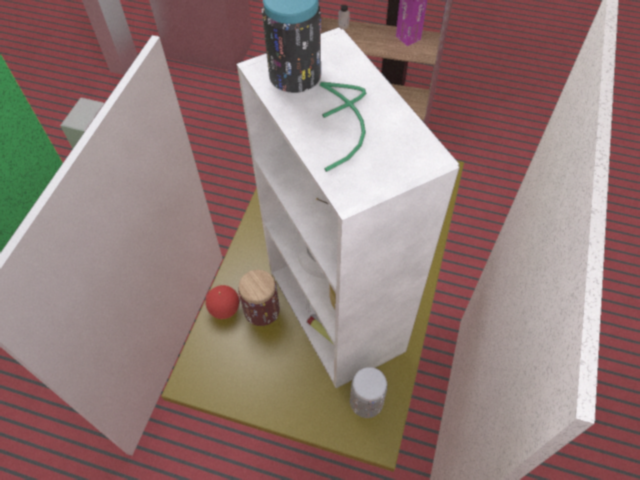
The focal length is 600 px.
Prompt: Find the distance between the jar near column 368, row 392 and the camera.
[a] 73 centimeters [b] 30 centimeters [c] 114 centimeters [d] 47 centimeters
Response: c

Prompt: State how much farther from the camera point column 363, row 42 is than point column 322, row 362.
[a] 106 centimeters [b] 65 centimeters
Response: a

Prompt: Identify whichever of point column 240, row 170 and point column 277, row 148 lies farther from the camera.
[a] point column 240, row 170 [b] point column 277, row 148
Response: a

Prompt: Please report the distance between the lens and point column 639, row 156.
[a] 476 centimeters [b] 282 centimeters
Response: b

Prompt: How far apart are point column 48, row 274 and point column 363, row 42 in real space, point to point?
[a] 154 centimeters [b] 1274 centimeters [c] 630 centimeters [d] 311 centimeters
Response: a

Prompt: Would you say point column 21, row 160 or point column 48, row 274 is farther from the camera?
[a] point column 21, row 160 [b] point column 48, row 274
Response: a

